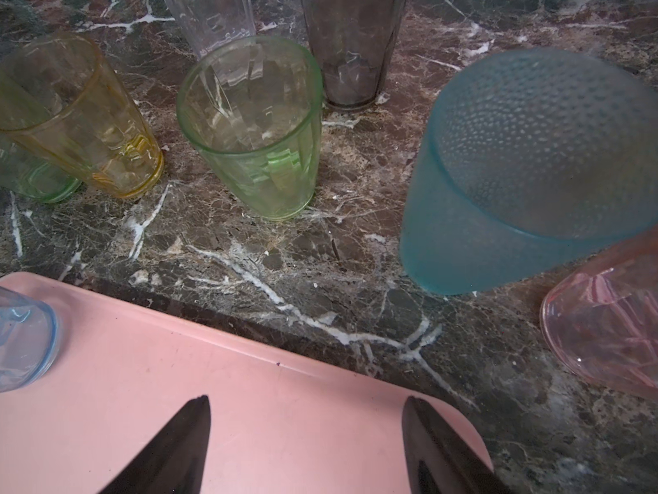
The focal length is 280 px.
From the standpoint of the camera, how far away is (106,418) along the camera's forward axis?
0.573ft

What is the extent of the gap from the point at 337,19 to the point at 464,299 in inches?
7.78

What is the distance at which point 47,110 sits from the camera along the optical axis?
0.637 ft

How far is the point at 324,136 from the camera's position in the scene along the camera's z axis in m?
0.255

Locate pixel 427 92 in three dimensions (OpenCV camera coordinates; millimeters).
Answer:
(88, -131, 268)

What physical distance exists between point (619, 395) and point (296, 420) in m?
0.194

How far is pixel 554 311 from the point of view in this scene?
180 millimetres

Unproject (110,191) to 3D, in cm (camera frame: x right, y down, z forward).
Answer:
(-18.6, -4.4, 22.0)

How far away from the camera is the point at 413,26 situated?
29.9 centimetres

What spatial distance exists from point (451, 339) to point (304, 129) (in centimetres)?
15.5

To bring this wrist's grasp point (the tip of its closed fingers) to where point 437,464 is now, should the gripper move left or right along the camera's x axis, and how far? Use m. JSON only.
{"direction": "right", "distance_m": 0.035}

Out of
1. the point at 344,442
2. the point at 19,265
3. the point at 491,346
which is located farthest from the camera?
the point at 19,265

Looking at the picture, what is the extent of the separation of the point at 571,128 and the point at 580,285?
7.6 centimetres

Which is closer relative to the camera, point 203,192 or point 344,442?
point 344,442

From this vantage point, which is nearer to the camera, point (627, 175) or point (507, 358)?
point (627, 175)

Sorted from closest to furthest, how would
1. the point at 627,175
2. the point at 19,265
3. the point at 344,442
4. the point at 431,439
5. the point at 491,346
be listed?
1. the point at 431,439
2. the point at 627,175
3. the point at 344,442
4. the point at 491,346
5. the point at 19,265

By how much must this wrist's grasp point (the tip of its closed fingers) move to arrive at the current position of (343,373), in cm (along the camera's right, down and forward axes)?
(1.8, 2.1, 8.0)

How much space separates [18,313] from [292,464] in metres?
0.195

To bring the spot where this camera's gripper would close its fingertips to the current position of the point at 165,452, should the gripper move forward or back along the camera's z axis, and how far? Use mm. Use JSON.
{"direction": "back", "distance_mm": 28}

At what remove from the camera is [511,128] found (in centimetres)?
14.8

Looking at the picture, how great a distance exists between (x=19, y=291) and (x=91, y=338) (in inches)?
3.25

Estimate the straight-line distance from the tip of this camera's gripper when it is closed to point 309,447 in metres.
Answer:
0.098

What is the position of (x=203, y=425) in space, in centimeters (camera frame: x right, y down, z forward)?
(-4.1, 5.5, 8.5)

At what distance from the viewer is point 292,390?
0.587 ft

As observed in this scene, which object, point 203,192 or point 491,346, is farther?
point 203,192

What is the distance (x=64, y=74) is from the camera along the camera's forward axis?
0.193 m

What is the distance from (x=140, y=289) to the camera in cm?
21.0
